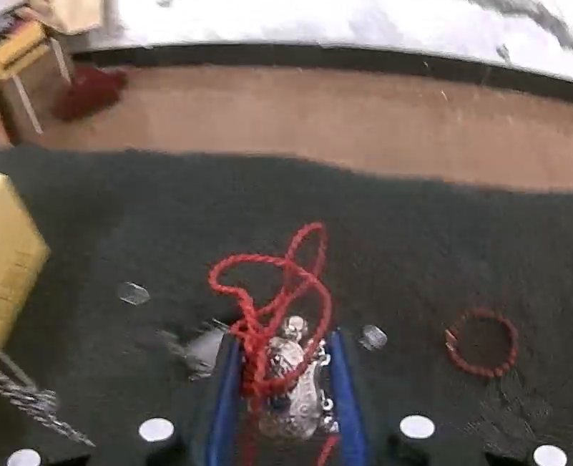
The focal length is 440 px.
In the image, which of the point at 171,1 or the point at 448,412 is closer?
the point at 448,412

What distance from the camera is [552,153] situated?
1.217m

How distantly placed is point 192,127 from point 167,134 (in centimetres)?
8.6

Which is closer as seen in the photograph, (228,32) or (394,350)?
(394,350)

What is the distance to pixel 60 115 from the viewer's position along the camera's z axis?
1461 mm

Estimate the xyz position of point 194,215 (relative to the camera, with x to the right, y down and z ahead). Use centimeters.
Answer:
(-9.5, -1.8, 44.4)

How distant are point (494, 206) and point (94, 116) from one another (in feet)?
4.778

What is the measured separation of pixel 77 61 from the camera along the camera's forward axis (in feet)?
5.601

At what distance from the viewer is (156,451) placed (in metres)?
0.071

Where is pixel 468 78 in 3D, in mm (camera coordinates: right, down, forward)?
(679, -578, 1464)

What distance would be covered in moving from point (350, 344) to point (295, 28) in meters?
1.575

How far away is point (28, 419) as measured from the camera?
297mm

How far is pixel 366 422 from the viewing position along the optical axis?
8.2 cm

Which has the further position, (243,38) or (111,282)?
(243,38)

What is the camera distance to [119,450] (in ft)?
0.230

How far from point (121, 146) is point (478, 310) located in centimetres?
126.0

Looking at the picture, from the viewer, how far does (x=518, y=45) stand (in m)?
1.324
